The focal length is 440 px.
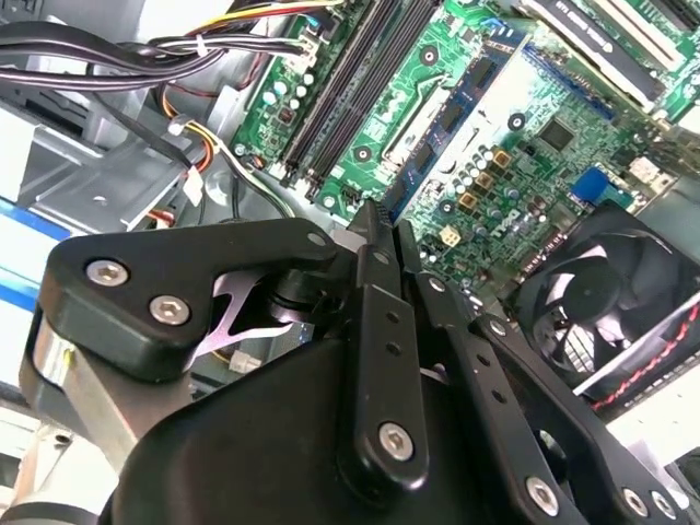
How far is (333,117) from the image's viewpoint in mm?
283

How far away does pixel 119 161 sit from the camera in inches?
8.68

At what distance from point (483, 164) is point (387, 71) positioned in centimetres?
9.0

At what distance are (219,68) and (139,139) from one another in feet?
0.251

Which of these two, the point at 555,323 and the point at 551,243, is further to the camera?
the point at 551,243

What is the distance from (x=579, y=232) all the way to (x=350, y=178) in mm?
155

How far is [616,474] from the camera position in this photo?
8.5 cm

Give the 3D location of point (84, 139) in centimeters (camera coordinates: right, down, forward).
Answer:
(-18.4, -8.3, 29.9)

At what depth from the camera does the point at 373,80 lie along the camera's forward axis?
27.3 cm

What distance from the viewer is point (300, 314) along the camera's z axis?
0.371 feet

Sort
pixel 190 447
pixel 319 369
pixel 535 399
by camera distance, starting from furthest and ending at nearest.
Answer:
pixel 535 399 > pixel 319 369 > pixel 190 447

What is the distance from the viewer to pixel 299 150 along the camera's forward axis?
294 millimetres

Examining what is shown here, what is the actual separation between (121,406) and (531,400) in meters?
0.091

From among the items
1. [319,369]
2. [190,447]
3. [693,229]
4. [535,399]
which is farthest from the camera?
[693,229]

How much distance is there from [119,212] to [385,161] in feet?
0.574

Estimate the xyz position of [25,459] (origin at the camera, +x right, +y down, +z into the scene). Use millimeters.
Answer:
(-329, 205, 437)

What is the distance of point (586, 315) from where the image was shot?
9.46 inches

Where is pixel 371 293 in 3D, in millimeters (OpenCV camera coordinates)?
(5, 8, 100)

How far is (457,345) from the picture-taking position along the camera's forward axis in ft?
0.323

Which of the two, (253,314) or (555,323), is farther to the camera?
(555,323)

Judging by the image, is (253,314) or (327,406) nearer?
(327,406)

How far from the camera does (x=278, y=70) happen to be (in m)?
0.271

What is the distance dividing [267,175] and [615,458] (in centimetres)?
27.1
